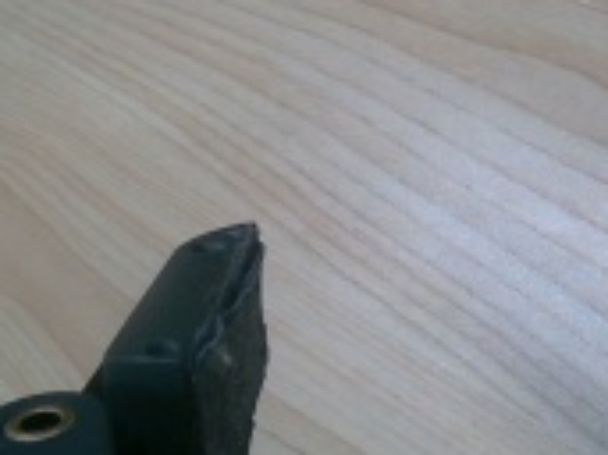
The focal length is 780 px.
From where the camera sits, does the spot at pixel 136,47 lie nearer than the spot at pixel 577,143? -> No.
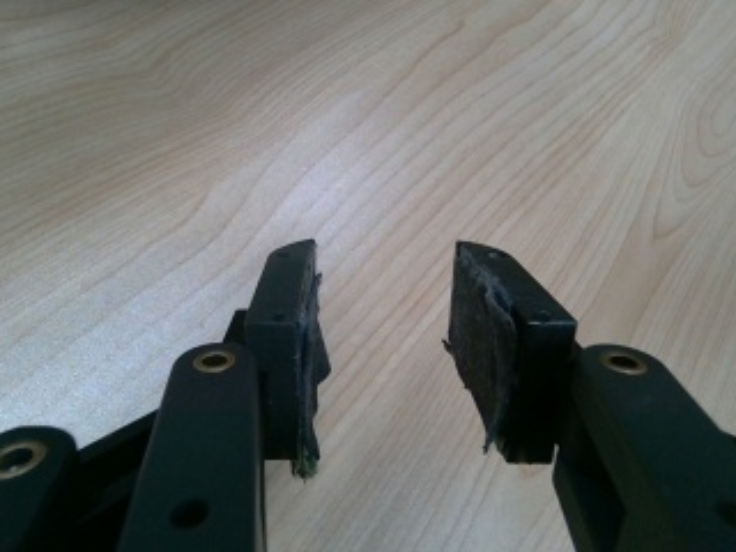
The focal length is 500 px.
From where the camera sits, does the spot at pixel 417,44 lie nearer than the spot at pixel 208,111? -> No.
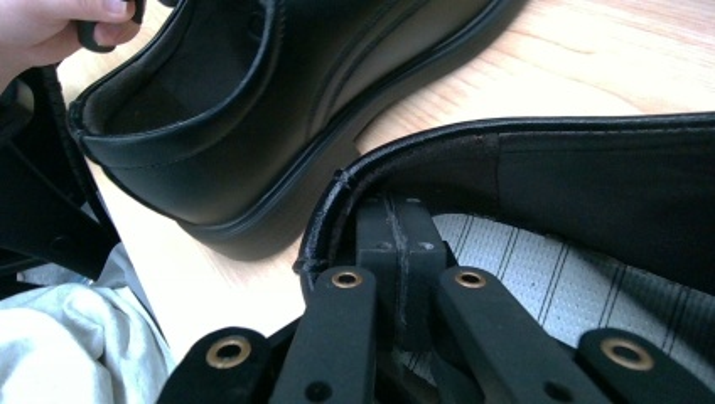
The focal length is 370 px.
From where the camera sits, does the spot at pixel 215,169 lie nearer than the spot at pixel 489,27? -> Yes.
